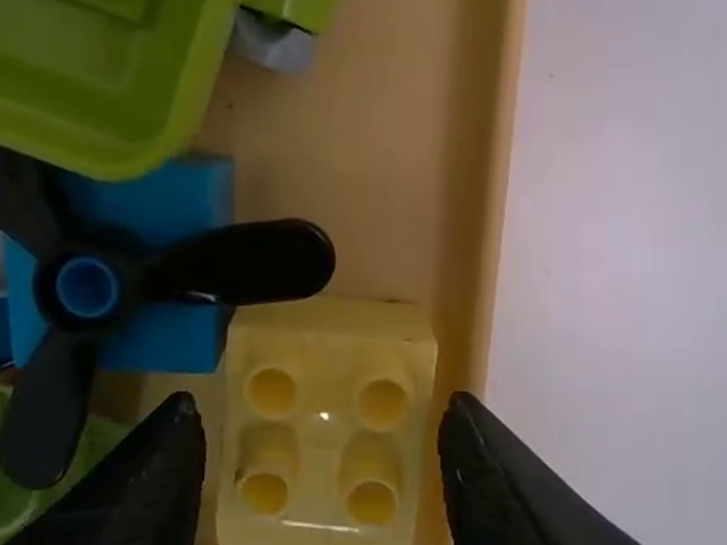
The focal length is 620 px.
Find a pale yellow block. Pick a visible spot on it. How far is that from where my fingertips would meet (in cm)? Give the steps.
Where the fingertips would meet: at (319, 426), depth ≈ 9.5 cm
Pale yellow block: at (325, 452), depth ≈ 9.4 cm
Forward = object depth − fingertip depth = 9.4 − 9.5 = -0.1 cm
Right of the fingertips ≈ 0.1 cm
Down from the fingertips ≈ 0.4 cm
Straight-line distance = √(forward² + right² + down²) = √((-0.1)² + 0.1² + 0.4²) = 0.4 cm
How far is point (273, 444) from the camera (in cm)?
9.4
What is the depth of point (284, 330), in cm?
9.1
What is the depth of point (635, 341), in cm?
11.3
